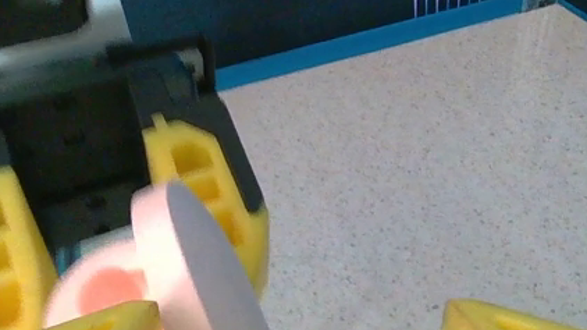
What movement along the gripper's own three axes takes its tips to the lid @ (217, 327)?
Left: 15 millimetres, then down: 3 millimetres, then forward: 2 millimetres.
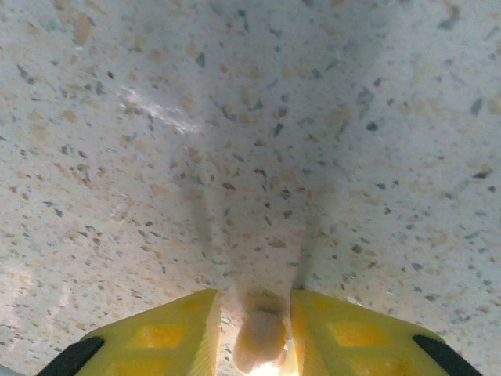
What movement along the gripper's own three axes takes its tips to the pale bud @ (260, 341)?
Right: 1 millimetre, then down: 7 millimetres, then back: 7 millimetres.
